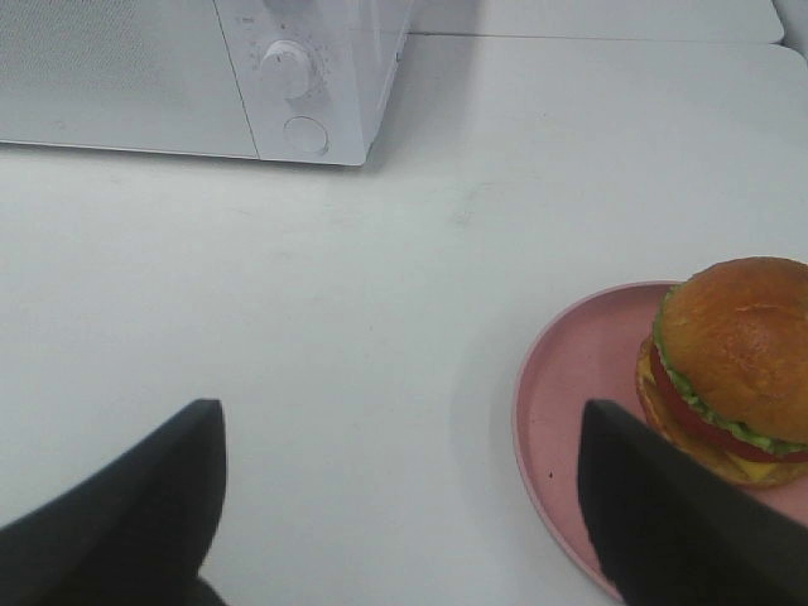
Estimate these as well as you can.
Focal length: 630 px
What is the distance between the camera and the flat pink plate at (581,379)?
39.8cm
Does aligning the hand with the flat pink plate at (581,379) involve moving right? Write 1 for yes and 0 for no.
1
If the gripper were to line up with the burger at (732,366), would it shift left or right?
right
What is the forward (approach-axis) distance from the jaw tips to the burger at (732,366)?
16.6cm
